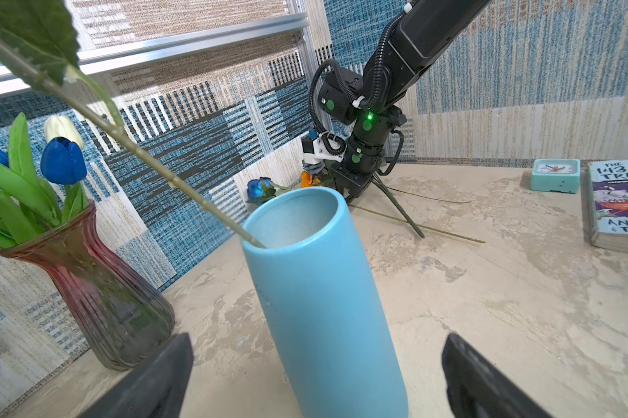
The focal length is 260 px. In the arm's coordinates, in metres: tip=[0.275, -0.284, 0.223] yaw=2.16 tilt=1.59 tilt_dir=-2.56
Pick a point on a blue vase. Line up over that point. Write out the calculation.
Blue vase: at (319, 276)
Spot straight below the gripper: below the image
Error right in the image ≈ 0.001 m
Error up in the image ≈ 0.048 m
Image right, in the arm's axes = (cos(yaw), sin(yaw)) = (cos(2.16), sin(2.16)) = (-0.556, 0.831)
Image up, in the arm's axes = (-sin(yaw), cos(yaw)) = (-0.831, -0.556)
Move = error right * image right + error up * image up = 0.001 * (-0.556, 0.831) + 0.048 * (-0.831, -0.556) = (-0.040, -0.026) m
New position = tip + move = (0.275, -0.284) + (-0.040, -0.026) = (0.235, -0.310) m
Length of the move = sqrt((-0.040)^2 + (-0.026)^2) = 0.048 m
Lined up before the move (within 0.02 m)? 0.048 >= 0.02, so no
